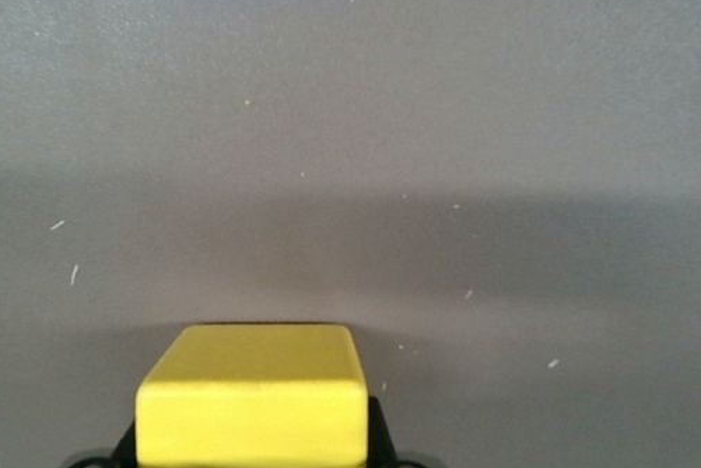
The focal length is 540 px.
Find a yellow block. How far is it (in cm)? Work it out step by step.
Position in the image: (251, 416)
Edges: (137, 444), (365, 444)
Size in pixels = 365 - 137 = 228 px
Actual size ≈ 4.8 cm
Depth = focal length · actual size / size in pixels = 540 · 4.8 / 228 = 11.4 cm
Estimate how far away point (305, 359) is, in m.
0.13
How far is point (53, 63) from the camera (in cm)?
15.0
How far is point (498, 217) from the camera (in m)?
0.16
